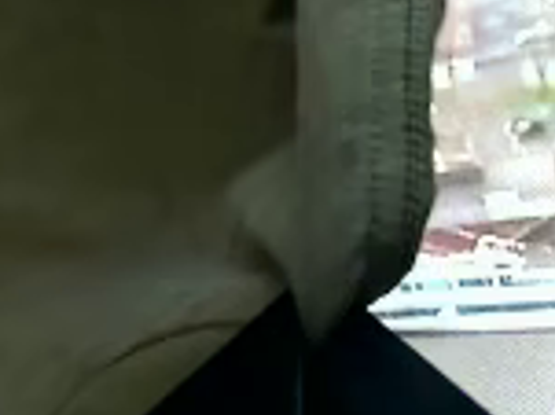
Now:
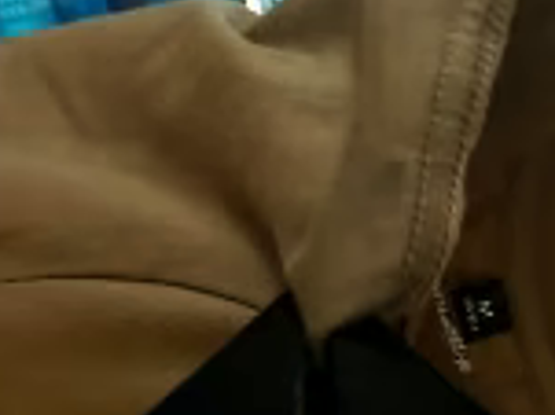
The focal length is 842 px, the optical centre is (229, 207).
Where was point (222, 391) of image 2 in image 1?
on the gripper
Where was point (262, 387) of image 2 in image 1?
on the gripper
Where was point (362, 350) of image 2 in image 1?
on the gripper
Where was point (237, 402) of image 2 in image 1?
on the gripper
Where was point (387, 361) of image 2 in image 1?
on the gripper
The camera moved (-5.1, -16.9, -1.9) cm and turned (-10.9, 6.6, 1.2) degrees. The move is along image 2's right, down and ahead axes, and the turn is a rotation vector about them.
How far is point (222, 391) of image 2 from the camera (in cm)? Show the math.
In image 1: it moves with the camera, so can't triangulate
Depth ≈ 11.8 cm
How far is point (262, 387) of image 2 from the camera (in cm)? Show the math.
In image 1: it moves with the camera, so can't triangulate
Depth ≈ 11.9 cm
